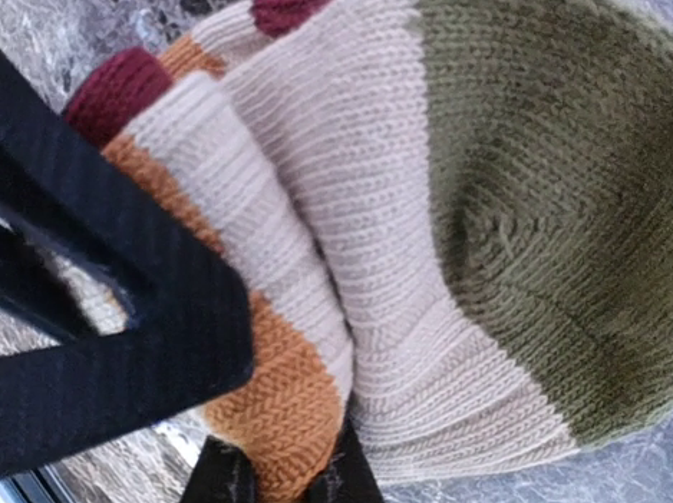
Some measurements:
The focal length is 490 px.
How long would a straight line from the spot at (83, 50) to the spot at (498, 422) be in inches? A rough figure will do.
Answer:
4 inches
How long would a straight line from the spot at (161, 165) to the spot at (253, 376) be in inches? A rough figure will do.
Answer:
1 inch
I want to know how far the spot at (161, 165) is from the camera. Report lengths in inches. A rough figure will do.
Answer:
2 inches
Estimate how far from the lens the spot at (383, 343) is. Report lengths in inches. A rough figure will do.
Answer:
3 inches
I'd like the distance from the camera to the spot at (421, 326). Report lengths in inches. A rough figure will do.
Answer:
3 inches
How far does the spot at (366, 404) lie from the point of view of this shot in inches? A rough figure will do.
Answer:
3 inches
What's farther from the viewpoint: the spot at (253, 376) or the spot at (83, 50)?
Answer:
The spot at (83, 50)
